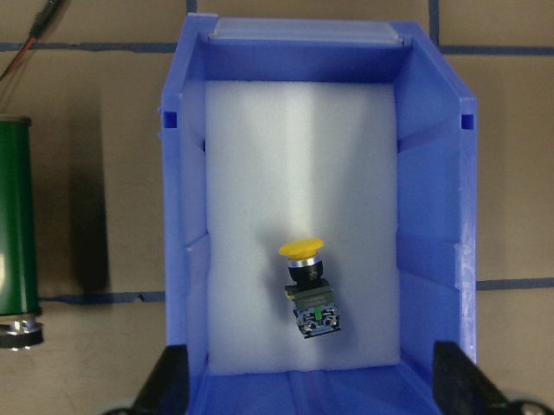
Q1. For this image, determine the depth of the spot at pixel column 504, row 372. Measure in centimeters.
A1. 40.5 cm, roughly.

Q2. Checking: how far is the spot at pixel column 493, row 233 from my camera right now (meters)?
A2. About 0.403 m from the camera.

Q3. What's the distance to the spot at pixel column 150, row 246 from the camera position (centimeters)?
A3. Close to 38.4 cm.

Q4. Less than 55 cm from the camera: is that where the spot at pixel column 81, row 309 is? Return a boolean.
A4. True

